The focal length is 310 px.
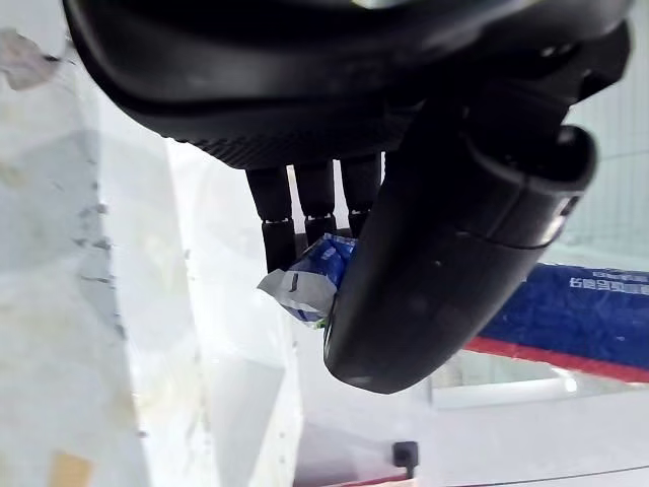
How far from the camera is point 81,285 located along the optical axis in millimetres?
192

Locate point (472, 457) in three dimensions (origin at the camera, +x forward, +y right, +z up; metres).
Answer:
(0.711, 0.312, -0.469)

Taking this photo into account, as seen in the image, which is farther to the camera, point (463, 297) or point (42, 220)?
point (42, 220)

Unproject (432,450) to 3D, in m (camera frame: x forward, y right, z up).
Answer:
(0.708, 0.220, -0.452)

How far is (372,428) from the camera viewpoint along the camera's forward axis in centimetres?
70.1

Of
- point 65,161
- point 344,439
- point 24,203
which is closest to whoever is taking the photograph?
point 24,203

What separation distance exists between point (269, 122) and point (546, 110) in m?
0.046

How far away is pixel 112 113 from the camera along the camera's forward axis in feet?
0.753

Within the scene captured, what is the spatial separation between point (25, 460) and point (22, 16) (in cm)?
23.7

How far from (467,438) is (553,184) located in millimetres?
842

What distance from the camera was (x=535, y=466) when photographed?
0.715 meters

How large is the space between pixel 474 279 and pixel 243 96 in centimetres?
4.8

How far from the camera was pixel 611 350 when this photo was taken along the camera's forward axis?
80 mm

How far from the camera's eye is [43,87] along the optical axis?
0.571 ft

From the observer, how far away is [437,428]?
0.704 m

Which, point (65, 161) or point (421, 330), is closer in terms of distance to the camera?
point (421, 330)

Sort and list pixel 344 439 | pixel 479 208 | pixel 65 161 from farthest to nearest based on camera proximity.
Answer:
1. pixel 344 439
2. pixel 65 161
3. pixel 479 208

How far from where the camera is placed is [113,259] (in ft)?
0.713

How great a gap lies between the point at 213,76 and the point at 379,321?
51mm

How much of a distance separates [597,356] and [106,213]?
0.272 meters

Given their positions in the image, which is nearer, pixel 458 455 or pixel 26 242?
pixel 26 242

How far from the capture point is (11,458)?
15.2 centimetres

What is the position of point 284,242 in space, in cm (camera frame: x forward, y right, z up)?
(13.5, -2.3, 0.5)
